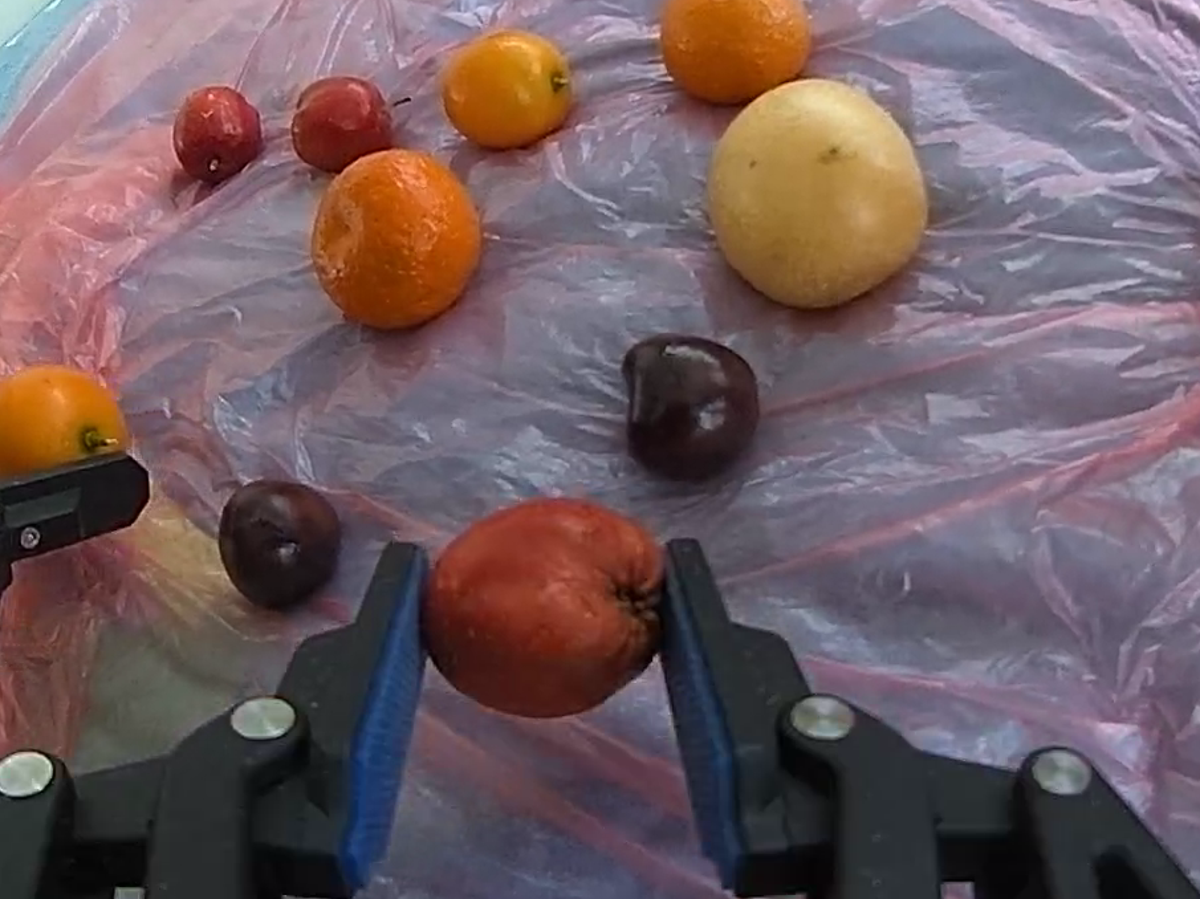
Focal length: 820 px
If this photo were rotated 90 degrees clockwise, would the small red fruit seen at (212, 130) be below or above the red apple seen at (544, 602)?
above
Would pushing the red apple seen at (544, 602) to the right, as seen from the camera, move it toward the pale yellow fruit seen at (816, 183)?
yes
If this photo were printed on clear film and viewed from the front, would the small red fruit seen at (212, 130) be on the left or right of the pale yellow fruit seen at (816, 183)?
left
